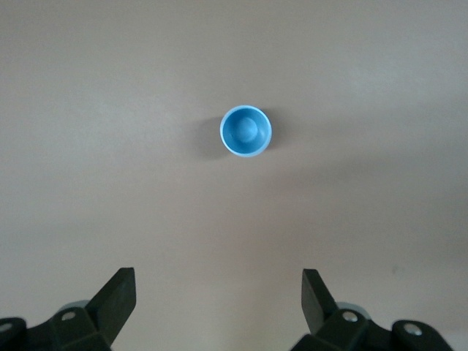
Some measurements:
To center the gripper's aim on the blue cup, which vertical direction in the camera picture?
For the fingers to point right at the blue cup, the wrist-cam view says move up.
Which way should the end effector shift to line up with the blue cup, left or right?
For alignment with the blue cup, the direction of travel is right.
How far in front of the tool tip does the blue cup sit along the tool axis, ignoring sideways offset?
In the gripper's forward direction, the gap from the tips to the blue cup measures 385 millimeters.
